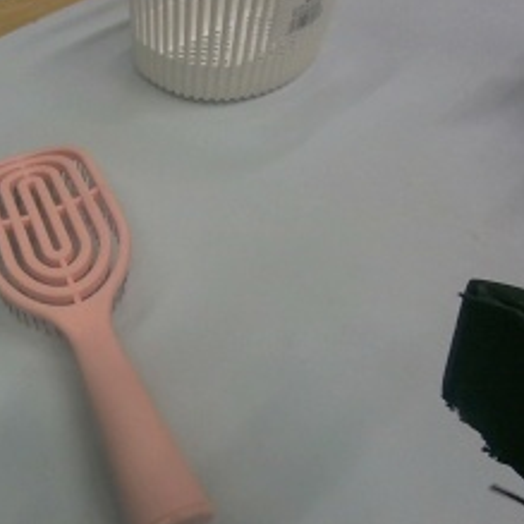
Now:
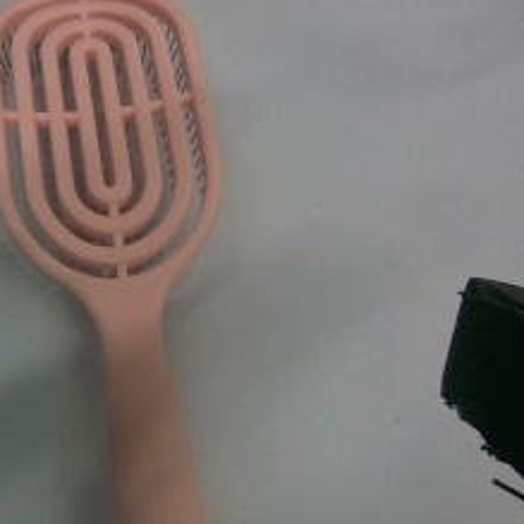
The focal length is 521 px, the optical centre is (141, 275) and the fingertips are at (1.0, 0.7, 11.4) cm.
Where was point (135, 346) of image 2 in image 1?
[95, 339]
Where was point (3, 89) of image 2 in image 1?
out of view
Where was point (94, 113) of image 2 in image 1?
[39, 213]
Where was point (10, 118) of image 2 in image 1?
out of view
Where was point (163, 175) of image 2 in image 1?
[91, 238]
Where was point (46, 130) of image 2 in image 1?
[10, 228]
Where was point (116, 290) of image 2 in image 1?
[75, 310]
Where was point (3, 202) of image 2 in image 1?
out of view
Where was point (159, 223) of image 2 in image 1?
[94, 264]
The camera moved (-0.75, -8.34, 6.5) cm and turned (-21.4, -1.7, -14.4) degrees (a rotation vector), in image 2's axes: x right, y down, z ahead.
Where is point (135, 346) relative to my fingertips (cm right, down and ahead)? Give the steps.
Match in image 1: (95, 339)
Lens distortion: small
With the camera's turn undone = (95, 339) rotated by (21.4, 1.7, 14.4) degrees = (120, 131)
Shift in y = 131 - 346 = -215 px
Pixels from centre = 131 - 275 = -144 px
Depth = (focal length × move down - pixels from centre × move ahead) / shift = (521 × (-8.34) - (-144) × 6.5) / (-215) = (-4345.14 - (-936)) / (-215) = -3409.14 / (-215) = 15.9 cm
Right of the camera = (x - centre x) × depth / focal length = (135 - 141) × 15.9 / 521 = -0.2 cm
Down from the camera = (y - centre y) × depth / focal length = (346 - 275) × 15.9 / 521 = 2.2 cm
Offset = (right, down, depth) - fingertips = (-0.2, 2.2, 15.9) - (1.0, 0.7, 11.4) = (-1.2, 1.5, 4.5) cm
Between the fingers? no
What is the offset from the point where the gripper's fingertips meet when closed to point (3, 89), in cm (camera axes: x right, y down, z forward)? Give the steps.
Match in image 1: out of view, so can't triangulate
Depth by eye ≈ 17.0 cm
Right of the camera = (x - centre x) × depth / focal length = (3 - 141) × 17.0 / 521 = -4.5 cm
Down from the camera = (y - centre y) × depth / focal length = (89 - 275) × 17.0 / 521 = -6.1 cm
Offset = (right, down, depth) - fingertips = (-4.5, -6.1, 17.0) - (1.0, 0.7, 11.4) = (-5.5, -6.8, 5.6) cm
Between the fingers? no
